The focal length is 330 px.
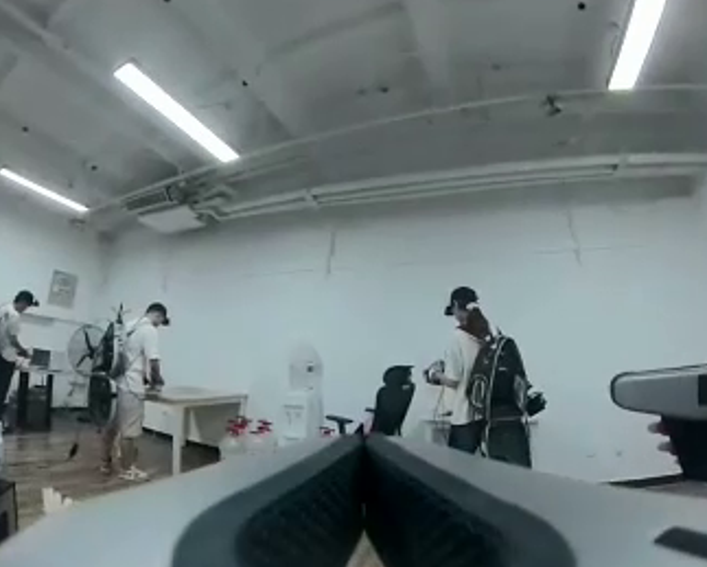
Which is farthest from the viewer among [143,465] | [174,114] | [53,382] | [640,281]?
[53,382]

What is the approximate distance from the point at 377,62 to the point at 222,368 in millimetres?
3635

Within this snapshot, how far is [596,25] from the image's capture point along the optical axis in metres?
1.96

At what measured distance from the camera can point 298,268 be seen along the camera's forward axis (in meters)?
3.63

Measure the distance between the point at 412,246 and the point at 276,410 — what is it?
2.20 meters

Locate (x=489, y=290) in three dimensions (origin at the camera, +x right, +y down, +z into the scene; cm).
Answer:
(123.9, 6.3, 287.7)

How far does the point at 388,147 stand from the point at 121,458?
159.19 inches

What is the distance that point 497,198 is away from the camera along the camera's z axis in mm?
3057

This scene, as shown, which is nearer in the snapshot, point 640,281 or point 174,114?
point 174,114

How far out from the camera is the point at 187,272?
4.17 metres

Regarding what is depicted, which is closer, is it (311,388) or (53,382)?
(311,388)

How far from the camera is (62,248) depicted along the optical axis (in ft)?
13.58

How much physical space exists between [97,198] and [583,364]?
6.16m

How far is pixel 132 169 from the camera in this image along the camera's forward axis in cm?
373.7

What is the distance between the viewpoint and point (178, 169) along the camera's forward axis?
3652 mm

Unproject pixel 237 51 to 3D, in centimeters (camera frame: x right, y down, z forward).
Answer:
(-98.1, -196.0, 234.4)

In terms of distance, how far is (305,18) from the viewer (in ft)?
7.37

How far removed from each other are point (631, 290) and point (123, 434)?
15.285ft

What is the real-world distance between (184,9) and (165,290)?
3.46 metres

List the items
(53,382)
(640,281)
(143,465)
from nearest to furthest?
(640,281) < (143,465) < (53,382)

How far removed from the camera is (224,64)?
8.301ft

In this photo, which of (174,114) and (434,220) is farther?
(434,220)

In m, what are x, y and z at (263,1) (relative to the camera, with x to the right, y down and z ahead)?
(-0.706, -2.220, 2.055)
